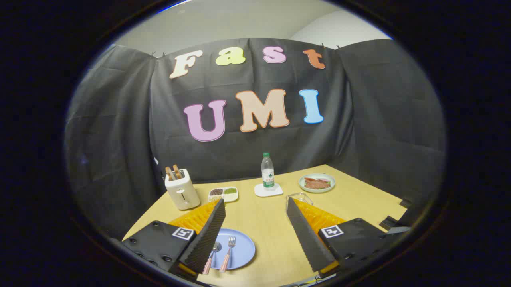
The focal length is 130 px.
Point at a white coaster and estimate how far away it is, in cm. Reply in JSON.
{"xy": [263, 192], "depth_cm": 65.4}
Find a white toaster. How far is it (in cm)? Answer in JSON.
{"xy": [181, 191], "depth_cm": 47.4}
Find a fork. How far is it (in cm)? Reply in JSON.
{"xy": [231, 243], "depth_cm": 30.5}
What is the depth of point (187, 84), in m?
0.79
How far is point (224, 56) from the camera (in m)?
0.78
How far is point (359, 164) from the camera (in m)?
0.88
